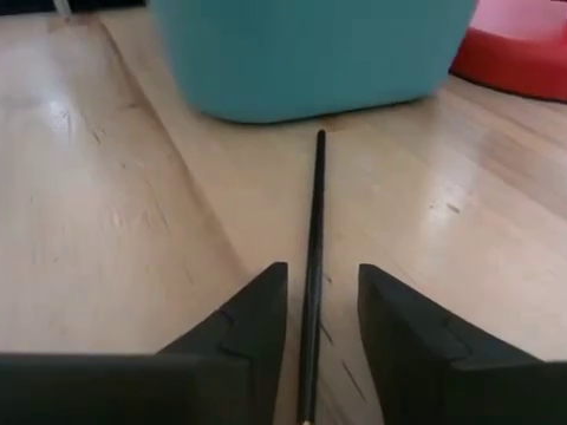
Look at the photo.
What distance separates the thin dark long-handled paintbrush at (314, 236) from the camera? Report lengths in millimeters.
140

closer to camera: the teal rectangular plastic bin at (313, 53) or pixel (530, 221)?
pixel (530, 221)

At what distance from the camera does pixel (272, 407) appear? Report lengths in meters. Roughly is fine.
0.08

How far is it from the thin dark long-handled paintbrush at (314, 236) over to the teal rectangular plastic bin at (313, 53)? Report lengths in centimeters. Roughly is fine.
10

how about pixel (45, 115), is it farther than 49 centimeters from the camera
nope

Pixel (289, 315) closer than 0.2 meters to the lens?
yep

